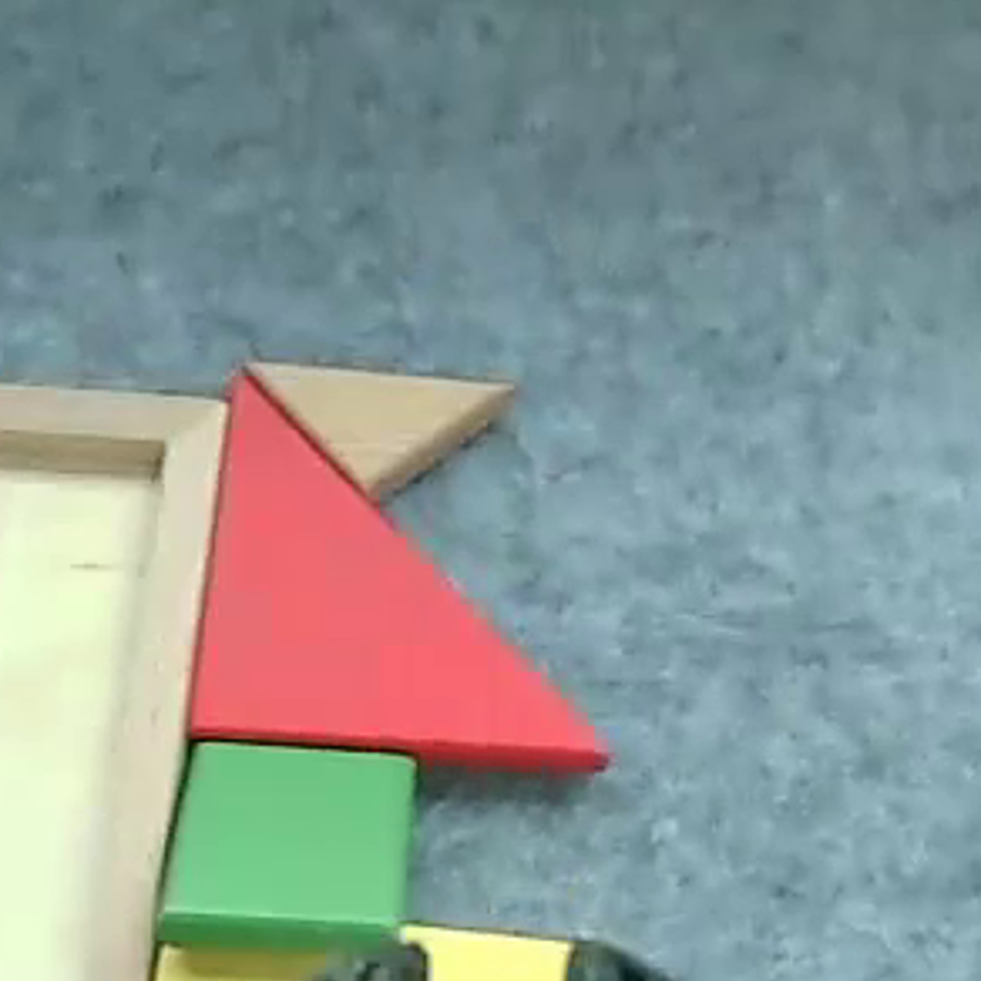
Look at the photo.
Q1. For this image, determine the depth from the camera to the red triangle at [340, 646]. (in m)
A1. about 0.24 metres

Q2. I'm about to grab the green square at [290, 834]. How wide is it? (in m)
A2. about 0.03 metres

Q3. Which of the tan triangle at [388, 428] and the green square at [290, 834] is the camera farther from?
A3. the tan triangle

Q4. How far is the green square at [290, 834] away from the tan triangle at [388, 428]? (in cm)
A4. about 8 centimetres

